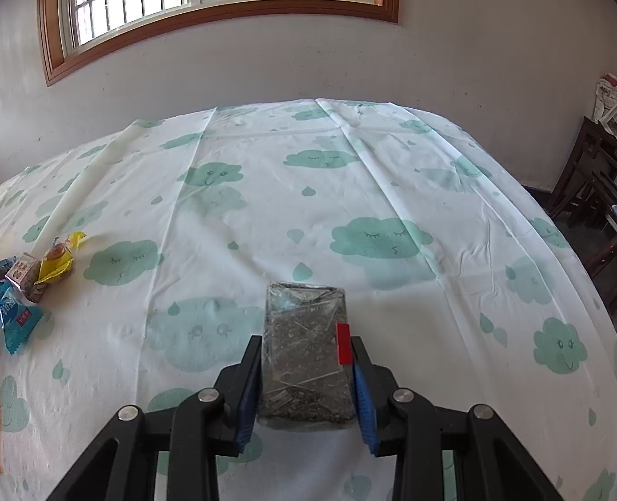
- point (283, 364) range from camera: 9.5 cm.
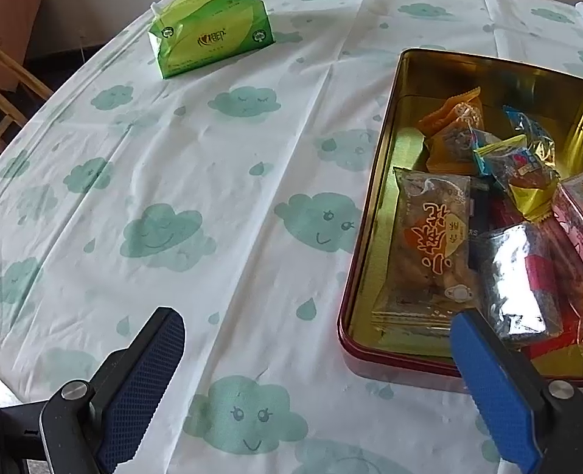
- point (4, 292) range from camera: 26.4 cm.
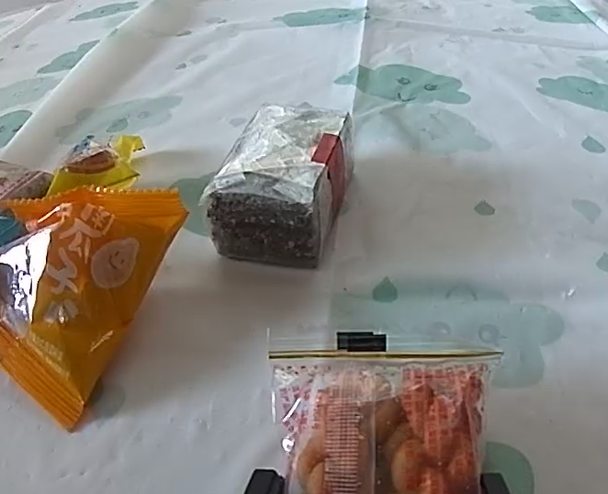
- point (591, 147) range from camera: 23.3 cm.
